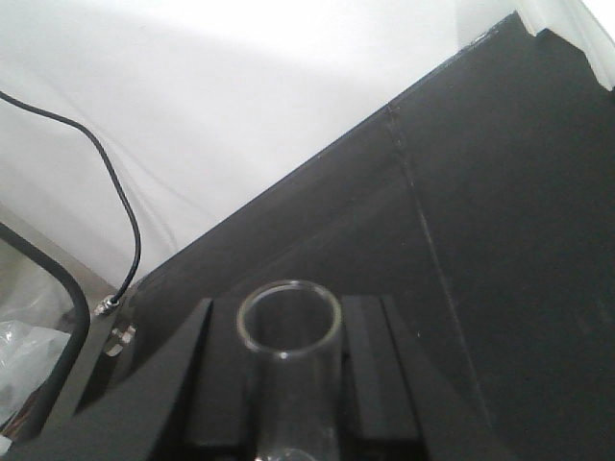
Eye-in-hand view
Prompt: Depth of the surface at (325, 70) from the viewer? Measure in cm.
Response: 55.9cm.

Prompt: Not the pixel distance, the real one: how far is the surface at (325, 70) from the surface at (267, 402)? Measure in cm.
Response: 51.6cm.

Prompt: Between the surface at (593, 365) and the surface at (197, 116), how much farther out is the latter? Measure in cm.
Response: 38.0cm.

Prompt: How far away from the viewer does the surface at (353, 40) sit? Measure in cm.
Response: 53.9cm.

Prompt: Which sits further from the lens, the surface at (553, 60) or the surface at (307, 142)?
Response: The surface at (307, 142).

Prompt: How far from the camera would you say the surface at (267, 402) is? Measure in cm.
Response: 8.5cm.

